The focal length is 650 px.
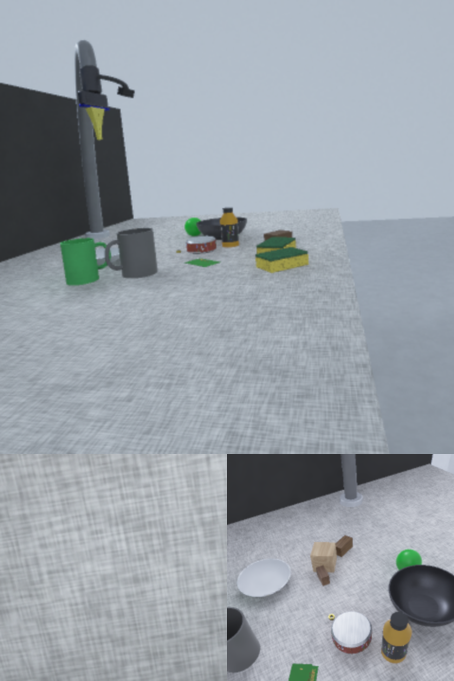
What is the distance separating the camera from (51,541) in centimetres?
49.2

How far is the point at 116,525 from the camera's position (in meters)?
0.48

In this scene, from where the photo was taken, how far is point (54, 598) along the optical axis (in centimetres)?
51.1

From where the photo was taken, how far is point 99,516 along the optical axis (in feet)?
1.58

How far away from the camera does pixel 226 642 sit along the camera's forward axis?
1.714 feet
